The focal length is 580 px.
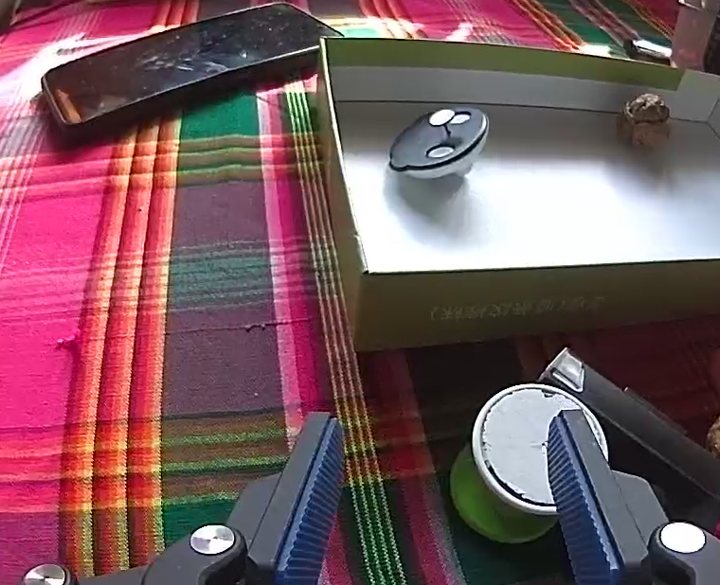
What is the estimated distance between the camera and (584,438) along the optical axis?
0.10 metres

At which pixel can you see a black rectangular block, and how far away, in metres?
(643,440), 0.137 metres

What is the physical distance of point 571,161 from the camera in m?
0.26

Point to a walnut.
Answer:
[645, 118]

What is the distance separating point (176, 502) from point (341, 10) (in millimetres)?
329

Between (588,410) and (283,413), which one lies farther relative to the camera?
(283,413)

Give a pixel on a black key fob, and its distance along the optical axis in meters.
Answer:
(440, 142), 0.228 meters

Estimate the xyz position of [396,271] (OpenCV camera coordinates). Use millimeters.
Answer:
(10, -6, 155)

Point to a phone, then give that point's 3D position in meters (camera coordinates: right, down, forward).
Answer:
(179, 71), at (-0.094, -0.109, 0.270)

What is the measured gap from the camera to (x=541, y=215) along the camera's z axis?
0.23 m

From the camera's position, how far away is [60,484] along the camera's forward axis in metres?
0.14

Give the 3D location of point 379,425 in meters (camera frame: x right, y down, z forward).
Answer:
(0.005, 0.039, 0.168)

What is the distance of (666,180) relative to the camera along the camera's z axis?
0.26 meters

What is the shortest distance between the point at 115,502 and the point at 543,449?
0.11 m

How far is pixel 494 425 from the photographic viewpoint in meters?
0.13

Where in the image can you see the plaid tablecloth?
(65, 298)

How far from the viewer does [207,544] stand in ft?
0.26

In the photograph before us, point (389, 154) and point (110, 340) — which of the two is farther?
point (389, 154)

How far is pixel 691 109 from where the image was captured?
297 millimetres

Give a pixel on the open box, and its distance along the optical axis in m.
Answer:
(586, 289), 0.174 m

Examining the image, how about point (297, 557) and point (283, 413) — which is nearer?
point (297, 557)

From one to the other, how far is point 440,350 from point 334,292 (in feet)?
0.13

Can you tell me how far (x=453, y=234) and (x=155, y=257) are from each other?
112 mm
